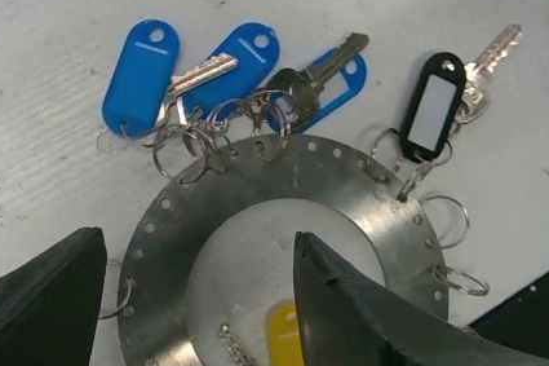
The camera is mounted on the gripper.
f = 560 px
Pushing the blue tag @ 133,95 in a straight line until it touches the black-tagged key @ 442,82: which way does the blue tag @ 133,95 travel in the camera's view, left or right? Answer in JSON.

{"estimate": "right"}

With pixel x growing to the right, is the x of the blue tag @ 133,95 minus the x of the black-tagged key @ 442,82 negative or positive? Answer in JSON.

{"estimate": "negative"}

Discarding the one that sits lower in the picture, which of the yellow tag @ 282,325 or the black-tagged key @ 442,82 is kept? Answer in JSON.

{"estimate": "the black-tagged key"}

